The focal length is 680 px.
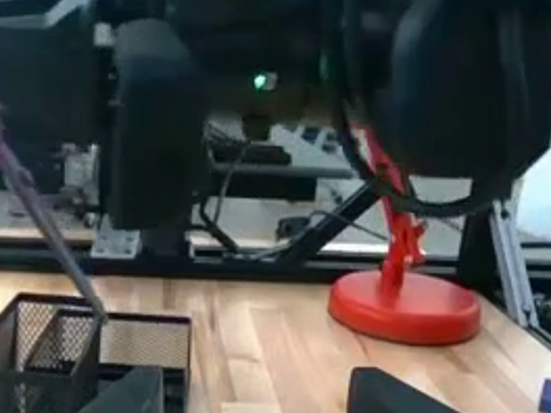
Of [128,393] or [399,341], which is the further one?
[399,341]

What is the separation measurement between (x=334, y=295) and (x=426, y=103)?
478 millimetres

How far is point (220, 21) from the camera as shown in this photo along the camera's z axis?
0.770 feet

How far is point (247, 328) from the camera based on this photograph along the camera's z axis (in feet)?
2.012

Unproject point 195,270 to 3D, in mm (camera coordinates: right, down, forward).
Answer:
(-91, 71, 747)

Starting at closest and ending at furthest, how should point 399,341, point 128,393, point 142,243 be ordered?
point 128,393, point 399,341, point 142,243

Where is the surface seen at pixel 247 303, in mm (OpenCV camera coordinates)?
(-30, 97, 670)

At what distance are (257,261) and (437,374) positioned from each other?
26.2cm

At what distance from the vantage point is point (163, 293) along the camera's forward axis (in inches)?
26.47

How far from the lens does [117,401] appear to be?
86 millimetres

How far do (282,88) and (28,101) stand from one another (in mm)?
89

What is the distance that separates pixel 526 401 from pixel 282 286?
0.278m

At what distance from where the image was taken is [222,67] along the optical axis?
9.45 inches

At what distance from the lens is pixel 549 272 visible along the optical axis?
0.882 meters

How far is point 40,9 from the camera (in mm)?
228

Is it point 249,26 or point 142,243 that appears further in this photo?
point 142,243

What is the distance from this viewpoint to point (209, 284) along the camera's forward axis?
0.717 meters

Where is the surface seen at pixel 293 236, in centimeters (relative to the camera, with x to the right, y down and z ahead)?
(1.9, 3.8, 82.1)

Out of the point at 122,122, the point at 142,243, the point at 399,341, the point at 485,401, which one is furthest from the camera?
the point at 142,243

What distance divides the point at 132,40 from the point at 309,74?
0.066m

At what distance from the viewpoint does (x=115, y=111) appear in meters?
0.213

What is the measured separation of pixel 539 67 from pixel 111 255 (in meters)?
0.606

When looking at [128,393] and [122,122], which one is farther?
[122,122]
